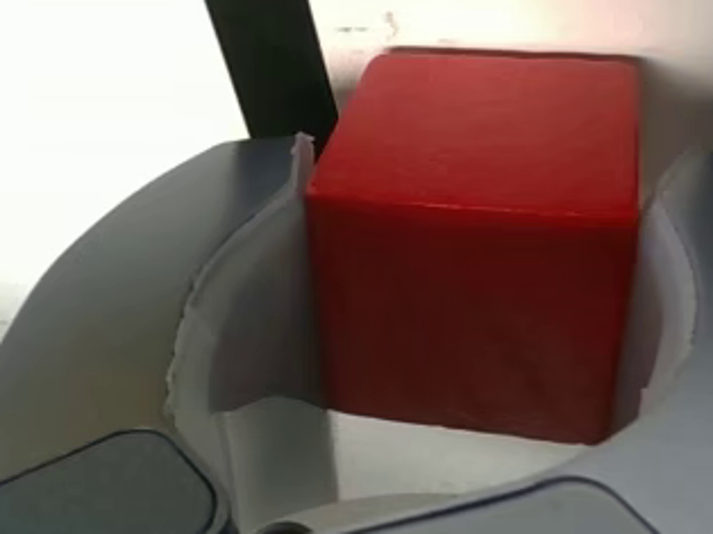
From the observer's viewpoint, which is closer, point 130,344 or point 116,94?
point 130,344

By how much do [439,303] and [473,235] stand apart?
1.1 centimetres

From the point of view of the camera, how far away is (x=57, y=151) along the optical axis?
0.581 ft

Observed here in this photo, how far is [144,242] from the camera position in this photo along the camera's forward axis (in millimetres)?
96

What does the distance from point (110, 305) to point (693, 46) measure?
0.09 meters

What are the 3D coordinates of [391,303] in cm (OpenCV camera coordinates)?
(0.4, 0.5, 11.4)

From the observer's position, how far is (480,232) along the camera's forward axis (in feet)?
0.34

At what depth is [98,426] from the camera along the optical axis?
7.6 centimetres

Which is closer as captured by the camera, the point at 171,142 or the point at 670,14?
the point at 670,14

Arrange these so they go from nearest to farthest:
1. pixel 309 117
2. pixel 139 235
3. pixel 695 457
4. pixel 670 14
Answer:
1. pixel 695 457
2. pixel 139 235
3. pixel 670 14
4. pixel 309 117

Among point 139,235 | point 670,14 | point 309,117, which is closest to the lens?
point 139,235

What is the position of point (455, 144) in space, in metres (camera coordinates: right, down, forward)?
(0.013, -0.016, 0.114)

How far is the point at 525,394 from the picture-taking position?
0.385 ft

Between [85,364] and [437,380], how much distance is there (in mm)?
52

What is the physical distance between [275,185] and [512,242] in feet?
0.09

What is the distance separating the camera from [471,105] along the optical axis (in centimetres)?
12.2

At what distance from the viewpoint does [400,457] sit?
0.21 metres

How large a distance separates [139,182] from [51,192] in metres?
0.02

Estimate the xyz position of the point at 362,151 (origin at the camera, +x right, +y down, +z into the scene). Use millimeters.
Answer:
(1, -15, 115)

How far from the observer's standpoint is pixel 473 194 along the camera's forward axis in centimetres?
10.5

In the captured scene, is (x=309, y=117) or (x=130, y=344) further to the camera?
(x=309, y=117)

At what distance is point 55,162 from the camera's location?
0.18 metres

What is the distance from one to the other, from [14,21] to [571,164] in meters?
0.11
